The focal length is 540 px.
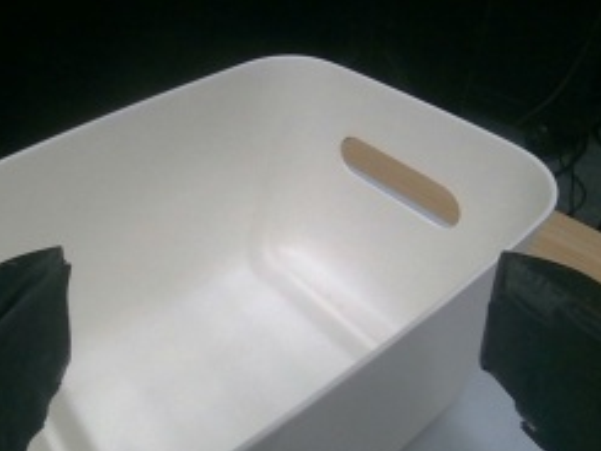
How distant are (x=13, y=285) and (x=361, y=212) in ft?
0.90

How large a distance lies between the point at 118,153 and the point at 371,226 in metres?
0.15

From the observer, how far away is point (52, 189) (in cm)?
25.7

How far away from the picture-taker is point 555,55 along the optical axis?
4.344 feet

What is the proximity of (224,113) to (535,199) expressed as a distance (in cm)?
16.9

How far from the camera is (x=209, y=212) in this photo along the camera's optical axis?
34.3 centimetres

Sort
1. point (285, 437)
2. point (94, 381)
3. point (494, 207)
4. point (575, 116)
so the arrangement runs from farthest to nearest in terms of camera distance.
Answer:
point (575, 116) → point (94, 381) → point (494, 207) → point (285, 437)

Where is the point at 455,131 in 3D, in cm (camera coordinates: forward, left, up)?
(26.2, -7.0, 4.3)

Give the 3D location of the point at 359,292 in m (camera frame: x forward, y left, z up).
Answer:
(0.353, -0.037, -0.044)

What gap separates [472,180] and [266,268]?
165 mm

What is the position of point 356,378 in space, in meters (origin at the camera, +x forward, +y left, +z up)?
(0.162, -0.017, -0.046)

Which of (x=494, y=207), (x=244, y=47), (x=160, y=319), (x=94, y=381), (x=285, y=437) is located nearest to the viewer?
(x=285, y=437)

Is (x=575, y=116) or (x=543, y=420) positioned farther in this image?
(x=575, y=116)

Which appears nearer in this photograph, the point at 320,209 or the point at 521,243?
the point at 521,243

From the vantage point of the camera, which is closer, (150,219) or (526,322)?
(526,322)

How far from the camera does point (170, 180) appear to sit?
30.8 centimetres

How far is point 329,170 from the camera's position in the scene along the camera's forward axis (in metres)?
0.34

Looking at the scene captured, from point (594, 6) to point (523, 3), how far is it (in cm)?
13.5

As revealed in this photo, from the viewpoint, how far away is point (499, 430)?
300 mm

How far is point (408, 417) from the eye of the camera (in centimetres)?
24.5

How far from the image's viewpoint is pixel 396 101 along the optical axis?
0.28m

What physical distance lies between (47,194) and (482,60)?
133.7 centimetres

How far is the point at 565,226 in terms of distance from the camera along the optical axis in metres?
0.46
